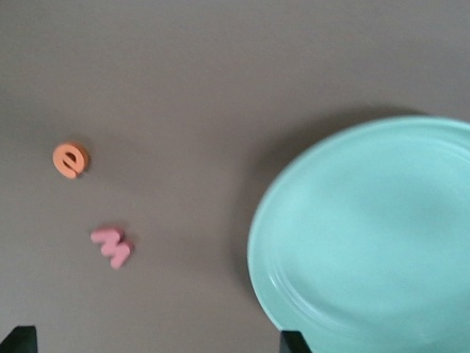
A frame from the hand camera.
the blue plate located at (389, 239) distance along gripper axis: 5.2 in
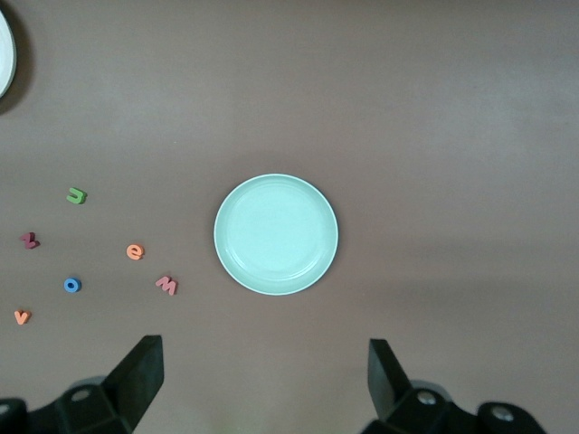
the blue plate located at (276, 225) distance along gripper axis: 16.4 in
